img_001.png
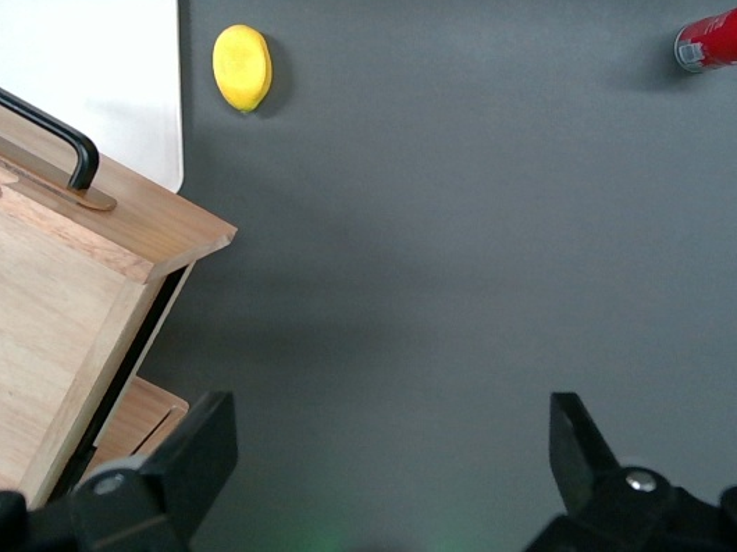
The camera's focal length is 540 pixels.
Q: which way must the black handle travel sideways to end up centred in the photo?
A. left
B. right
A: B
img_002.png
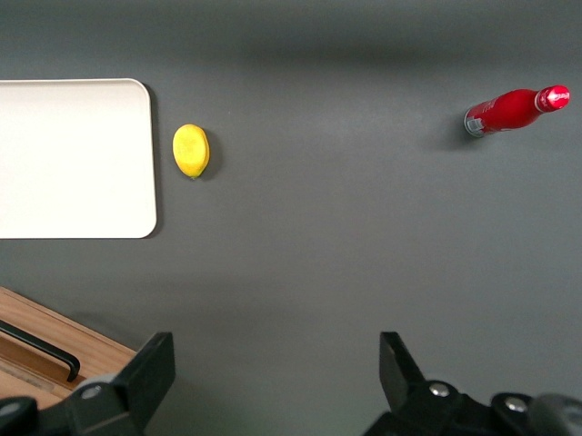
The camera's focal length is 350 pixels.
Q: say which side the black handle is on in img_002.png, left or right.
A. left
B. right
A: A
